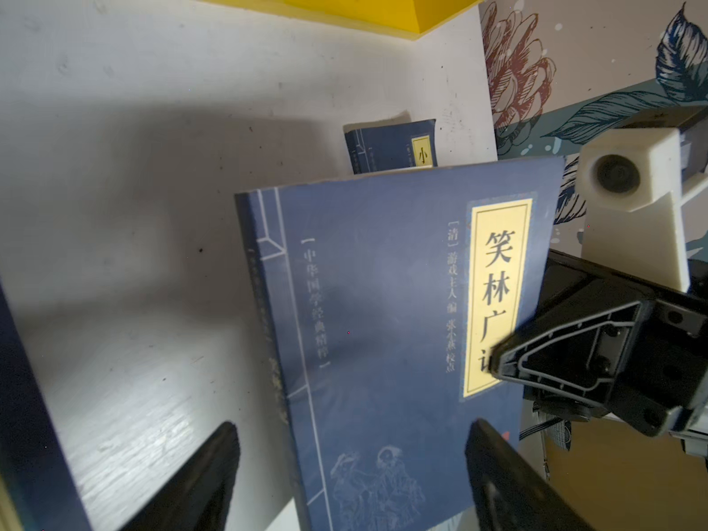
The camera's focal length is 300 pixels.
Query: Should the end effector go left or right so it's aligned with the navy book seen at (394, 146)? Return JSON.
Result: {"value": "right"}
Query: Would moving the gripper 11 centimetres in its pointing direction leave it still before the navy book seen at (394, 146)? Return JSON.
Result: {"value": true}
